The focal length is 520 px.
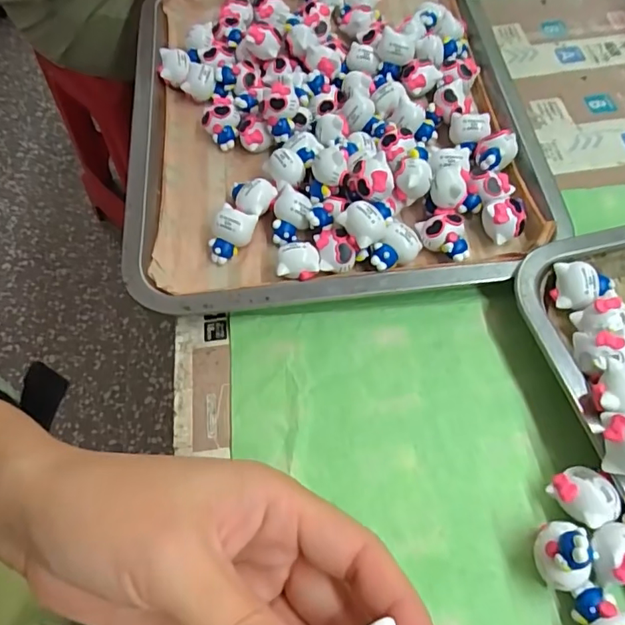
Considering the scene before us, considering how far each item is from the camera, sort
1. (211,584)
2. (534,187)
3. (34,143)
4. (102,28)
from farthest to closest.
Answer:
(34,143) → (102,28) → (534,187) → (211,584)

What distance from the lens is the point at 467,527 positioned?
24.0cm

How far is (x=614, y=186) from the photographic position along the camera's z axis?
0.344 m

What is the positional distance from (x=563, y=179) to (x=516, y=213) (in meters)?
0.073

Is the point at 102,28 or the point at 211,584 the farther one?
the point at 102,28

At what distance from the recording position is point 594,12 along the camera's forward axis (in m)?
0.432

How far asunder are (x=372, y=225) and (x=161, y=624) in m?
0.209

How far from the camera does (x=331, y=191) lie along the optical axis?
0.312 meters

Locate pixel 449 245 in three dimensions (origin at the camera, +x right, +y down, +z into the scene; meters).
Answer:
(0.079, -0.039, 0.302)

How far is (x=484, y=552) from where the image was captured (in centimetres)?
23.5

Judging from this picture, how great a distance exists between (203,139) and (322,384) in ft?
0.663

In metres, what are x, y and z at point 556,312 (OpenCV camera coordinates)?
(0.132, 0.000, 0.287)

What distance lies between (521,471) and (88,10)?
2.742 ft

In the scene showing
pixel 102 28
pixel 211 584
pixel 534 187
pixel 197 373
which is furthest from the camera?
pixel 102 28

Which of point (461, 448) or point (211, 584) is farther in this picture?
point (461, 448)

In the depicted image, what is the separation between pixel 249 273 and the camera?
1.039ft

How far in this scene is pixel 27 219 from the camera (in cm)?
142.2

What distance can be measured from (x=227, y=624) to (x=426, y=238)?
0.751 feet

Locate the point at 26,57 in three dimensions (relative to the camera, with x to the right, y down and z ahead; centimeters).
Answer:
(-104.3, -93.2, 188.5)

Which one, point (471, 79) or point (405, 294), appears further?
point (471, 79)

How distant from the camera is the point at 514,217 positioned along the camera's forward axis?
11.98 inches

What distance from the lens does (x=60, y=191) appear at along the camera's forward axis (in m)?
1.469

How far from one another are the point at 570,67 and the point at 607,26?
0.203 ft
